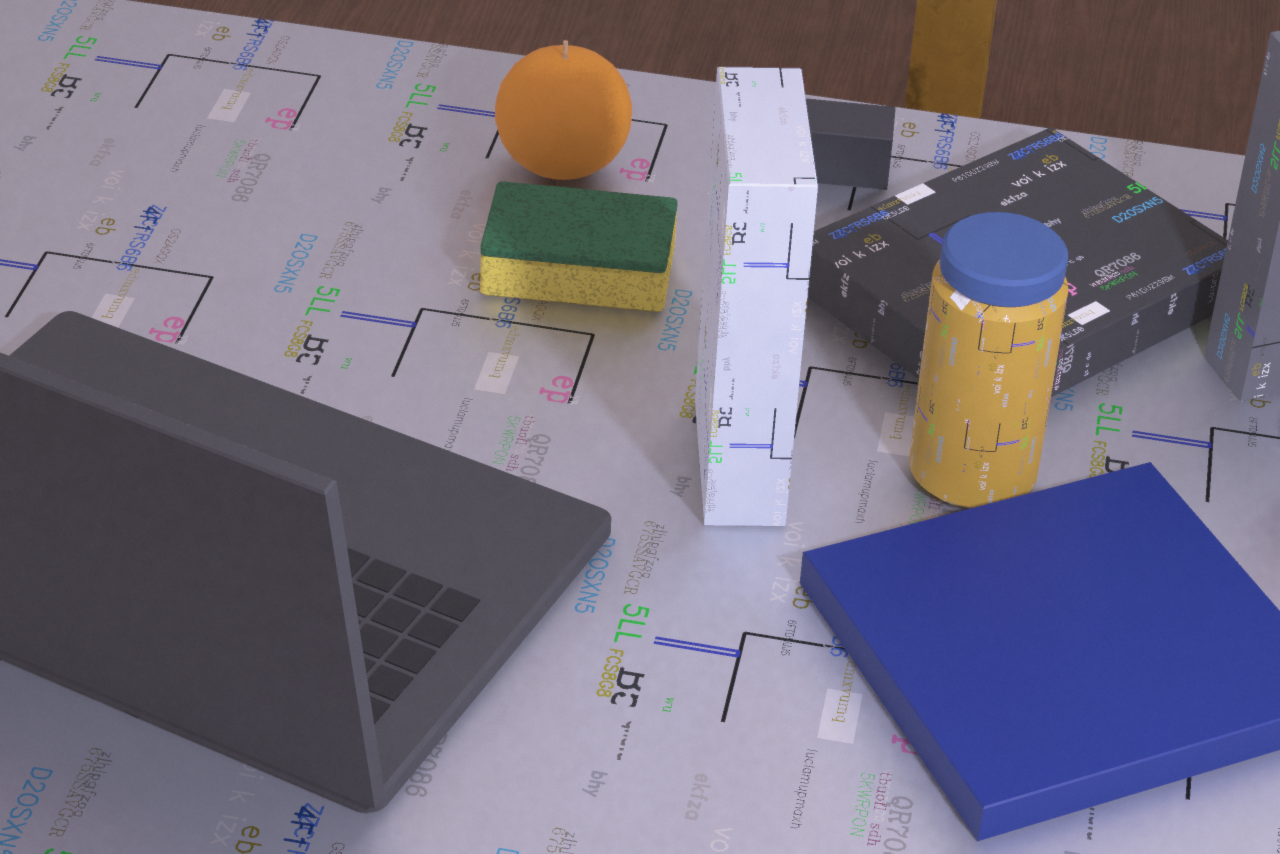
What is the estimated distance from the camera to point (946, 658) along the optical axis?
1.255 meters

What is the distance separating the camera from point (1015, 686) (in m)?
1.243

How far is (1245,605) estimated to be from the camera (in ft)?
4.231

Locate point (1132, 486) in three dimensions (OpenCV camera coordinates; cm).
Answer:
(22.9, 2.8, 135.1)

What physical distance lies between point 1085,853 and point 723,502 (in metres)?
0.247

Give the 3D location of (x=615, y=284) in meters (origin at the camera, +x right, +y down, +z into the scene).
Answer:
(-0.012, -0.072, 1.466)

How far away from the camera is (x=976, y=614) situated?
50.30 inches

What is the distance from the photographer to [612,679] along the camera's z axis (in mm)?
1266

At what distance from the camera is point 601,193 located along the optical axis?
1.502 m

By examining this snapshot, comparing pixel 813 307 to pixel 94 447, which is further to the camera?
pixel 813 307

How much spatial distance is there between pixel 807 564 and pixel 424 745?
0.201m

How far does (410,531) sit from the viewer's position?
51.91 inches

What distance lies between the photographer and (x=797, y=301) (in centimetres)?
126.8

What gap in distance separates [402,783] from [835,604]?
21.2 cm

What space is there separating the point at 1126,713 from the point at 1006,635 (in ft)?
0.216

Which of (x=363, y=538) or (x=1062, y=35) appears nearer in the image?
(x=363, y=538)

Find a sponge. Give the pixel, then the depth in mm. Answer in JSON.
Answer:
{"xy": [578, 246], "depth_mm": 1465}

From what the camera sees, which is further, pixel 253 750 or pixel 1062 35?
pixel 1062 35
